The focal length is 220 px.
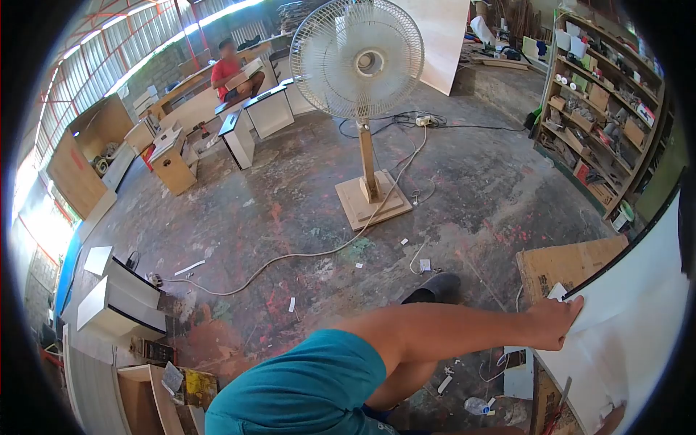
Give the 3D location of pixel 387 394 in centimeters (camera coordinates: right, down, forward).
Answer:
(6.0, 30.8, 31.0)

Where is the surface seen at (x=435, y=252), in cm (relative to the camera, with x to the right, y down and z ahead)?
(35.9, 13.2, 94.2)

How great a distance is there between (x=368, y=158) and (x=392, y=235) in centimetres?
37.0

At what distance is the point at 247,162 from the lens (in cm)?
150.2

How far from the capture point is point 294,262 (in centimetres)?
102.5

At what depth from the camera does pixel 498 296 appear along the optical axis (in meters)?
0.753

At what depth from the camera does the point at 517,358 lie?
56.5cm

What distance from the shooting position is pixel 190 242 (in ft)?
4.019

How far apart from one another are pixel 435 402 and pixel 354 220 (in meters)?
0.898

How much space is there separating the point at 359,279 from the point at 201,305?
874 mm

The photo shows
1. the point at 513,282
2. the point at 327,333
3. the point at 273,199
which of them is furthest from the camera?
the point at 273,199

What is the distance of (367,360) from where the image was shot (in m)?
0.237

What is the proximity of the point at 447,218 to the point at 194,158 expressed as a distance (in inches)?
92.71

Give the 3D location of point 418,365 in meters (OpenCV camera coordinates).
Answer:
(0.107, 0.241, 0.308)

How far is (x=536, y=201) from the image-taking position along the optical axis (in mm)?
988

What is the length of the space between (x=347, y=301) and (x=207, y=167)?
1.812 m

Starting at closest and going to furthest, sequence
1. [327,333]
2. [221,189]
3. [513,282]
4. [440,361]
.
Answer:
[327,333]
[440,361]
[513,282]
[221,189]

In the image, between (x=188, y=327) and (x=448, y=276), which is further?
(x=188, y=327)

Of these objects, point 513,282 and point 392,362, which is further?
point 513,282

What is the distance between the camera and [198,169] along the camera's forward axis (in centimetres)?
176.6

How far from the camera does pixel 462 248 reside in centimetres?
92.8

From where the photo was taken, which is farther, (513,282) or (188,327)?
(188,327)

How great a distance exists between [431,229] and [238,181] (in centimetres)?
137.6
